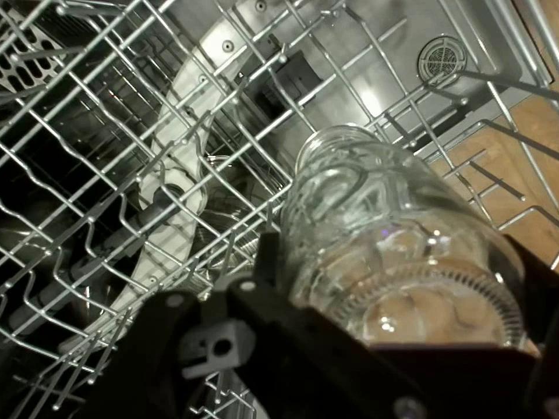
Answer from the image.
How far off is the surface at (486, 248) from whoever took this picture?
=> 12.8 centimeters
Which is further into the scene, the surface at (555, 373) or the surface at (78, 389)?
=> the surface at (78, 389)
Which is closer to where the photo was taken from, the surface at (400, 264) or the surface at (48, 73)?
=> the surface at (400, 264)
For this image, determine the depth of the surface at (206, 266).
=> 41.2 centimeters
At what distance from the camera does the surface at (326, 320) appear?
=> 9.6 centimeters
